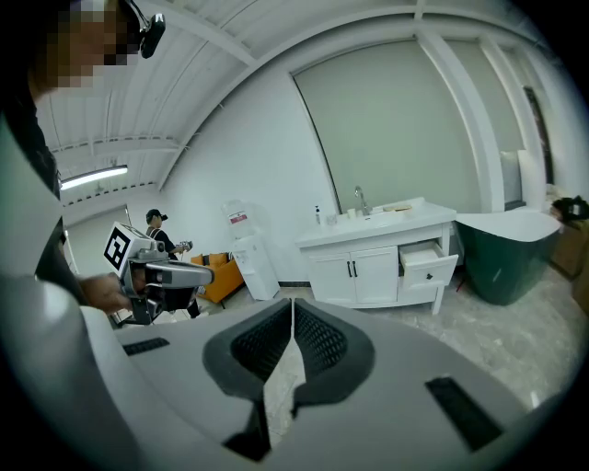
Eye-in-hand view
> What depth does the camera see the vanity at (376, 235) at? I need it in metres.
Around 0.747 metres.
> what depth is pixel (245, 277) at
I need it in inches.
Around 66.0 inches.
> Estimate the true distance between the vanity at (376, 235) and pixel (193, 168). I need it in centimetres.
Around 285.4 centimetres.
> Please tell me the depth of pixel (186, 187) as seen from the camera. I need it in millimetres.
Around 2263 millimetres.
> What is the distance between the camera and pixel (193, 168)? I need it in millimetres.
Around 2017 millimetres.
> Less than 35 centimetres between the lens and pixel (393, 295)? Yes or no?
No.
